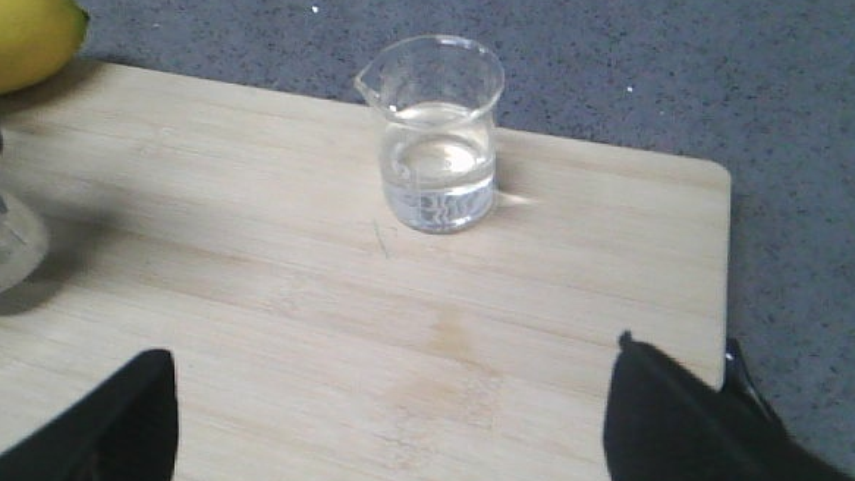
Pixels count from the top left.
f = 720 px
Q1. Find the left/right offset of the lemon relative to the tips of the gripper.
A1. 0.172 m to the left

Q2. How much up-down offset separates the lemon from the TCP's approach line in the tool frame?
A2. 0.032 m up

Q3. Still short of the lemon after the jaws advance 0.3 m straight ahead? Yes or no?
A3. no

